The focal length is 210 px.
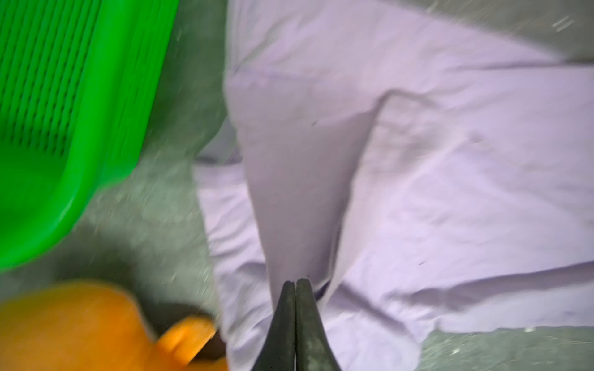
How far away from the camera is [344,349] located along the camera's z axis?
22.1 cm

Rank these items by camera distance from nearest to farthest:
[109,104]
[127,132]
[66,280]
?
[109,104], [127,132], [66,280]

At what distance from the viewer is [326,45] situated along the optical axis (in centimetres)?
21.3

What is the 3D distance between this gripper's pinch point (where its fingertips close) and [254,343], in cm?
15.0

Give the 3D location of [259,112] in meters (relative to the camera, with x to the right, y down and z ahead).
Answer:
(-0.037, -0.061, 0.207)

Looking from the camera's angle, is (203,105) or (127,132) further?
(203,105)

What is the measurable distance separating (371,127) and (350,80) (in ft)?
0.165

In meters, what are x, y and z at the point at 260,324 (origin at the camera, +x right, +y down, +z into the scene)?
(-0.035, 0.133, 0.201)

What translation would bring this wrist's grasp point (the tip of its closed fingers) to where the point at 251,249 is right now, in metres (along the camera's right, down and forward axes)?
(-0.044, 0.016, 0.113)

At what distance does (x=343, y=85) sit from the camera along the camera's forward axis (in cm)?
21.6

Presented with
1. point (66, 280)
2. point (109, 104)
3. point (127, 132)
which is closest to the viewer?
point (109, 104)

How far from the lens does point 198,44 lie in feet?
0.654

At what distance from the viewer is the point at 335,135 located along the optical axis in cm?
21.5

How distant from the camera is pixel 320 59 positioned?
213 mm

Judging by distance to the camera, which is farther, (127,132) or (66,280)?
(66,280)

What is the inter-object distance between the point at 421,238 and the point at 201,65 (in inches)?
11.14

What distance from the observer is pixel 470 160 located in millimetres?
233

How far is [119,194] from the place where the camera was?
19.4 centimetres

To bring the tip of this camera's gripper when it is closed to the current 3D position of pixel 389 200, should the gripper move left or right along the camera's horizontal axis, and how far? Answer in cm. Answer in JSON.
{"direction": "right", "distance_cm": 10.0}

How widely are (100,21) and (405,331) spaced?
13.23 inches

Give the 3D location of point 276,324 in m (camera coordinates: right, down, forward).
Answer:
(-0.006, 0.045, 0.068)

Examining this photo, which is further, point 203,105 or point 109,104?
point 203,105

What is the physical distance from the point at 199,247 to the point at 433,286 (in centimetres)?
25.4

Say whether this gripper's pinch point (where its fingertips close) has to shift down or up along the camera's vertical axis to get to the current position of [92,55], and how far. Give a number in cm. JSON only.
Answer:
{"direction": "up", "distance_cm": 10.4}

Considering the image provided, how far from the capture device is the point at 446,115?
0.229 metres

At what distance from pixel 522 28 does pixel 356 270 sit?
0.324 metres

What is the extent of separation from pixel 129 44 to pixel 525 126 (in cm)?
37.6
